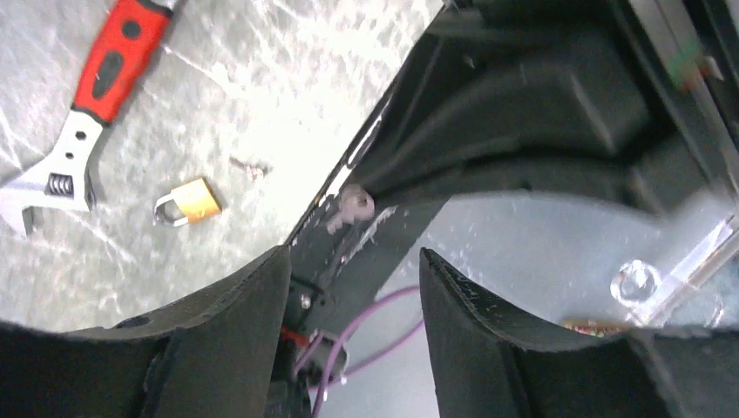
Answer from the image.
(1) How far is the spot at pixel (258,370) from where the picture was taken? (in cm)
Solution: Approx. 9.8 cm.
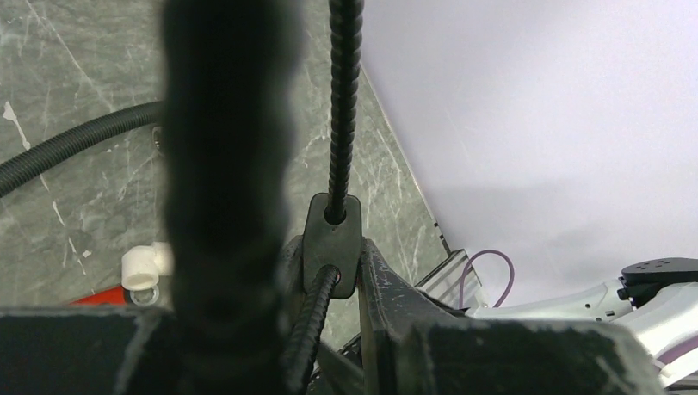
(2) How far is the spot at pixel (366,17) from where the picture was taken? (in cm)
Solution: Approx. 83.3 cm.
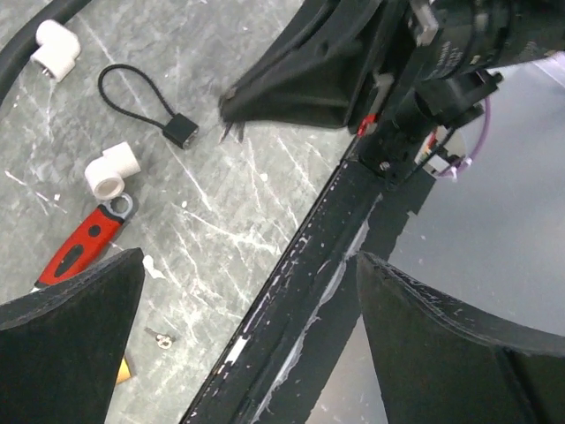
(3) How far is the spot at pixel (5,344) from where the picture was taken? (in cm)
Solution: Approx. 6.8 cm.
